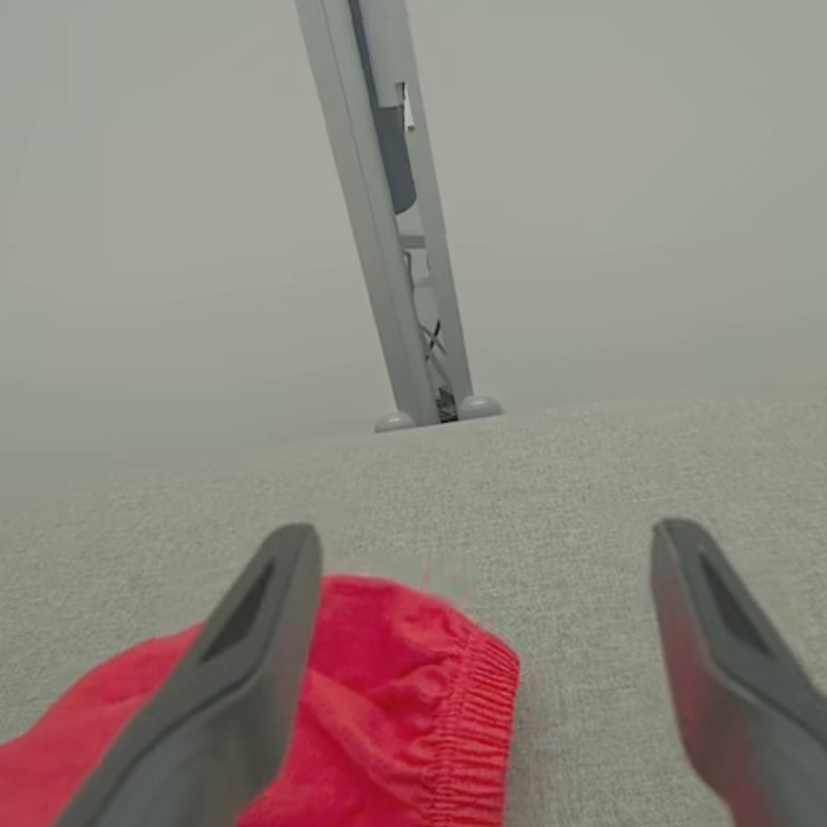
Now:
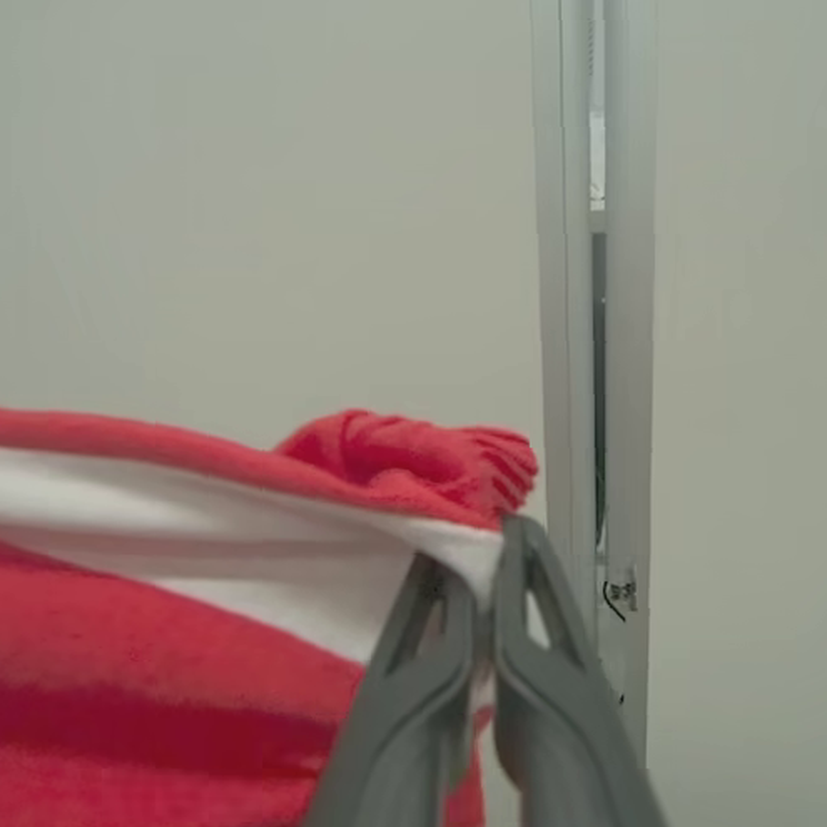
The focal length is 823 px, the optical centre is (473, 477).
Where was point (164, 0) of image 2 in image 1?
out of view
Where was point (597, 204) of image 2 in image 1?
out of view
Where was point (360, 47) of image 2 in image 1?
out of view
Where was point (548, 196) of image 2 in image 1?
out of view
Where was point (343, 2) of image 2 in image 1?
out of view
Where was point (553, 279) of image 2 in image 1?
out of view
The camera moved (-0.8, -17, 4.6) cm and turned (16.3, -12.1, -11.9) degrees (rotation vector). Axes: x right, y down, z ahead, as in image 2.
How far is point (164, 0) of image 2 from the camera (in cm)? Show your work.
Same point in image 1: out of view, so can't triangulate
Depth ≈ 58.8 cm
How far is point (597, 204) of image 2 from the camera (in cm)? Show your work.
Same point in image 1: out of view, so can't triangulate
Depth ≈ 55.9 cm
